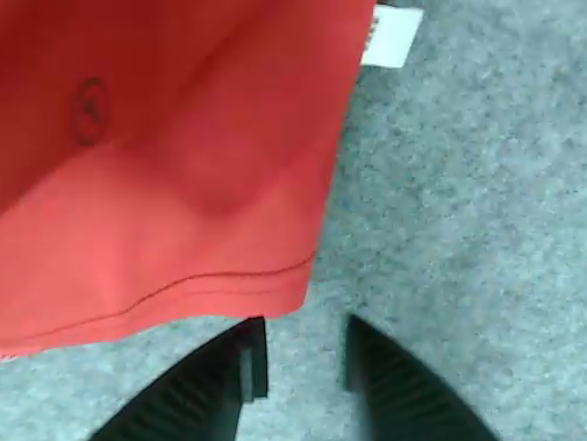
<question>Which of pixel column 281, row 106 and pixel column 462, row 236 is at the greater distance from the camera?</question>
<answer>pixel column 462, row 236</answer>
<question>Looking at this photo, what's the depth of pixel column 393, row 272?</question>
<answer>18 cm</answer>
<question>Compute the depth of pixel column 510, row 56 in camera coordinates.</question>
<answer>15 cm</answer>
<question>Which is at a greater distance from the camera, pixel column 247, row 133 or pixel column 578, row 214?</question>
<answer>pixel column 578, row 214</answer>
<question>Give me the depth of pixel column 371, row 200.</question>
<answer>16 cm</answer>
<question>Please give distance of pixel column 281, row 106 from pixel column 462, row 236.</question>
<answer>8 cm</answer>
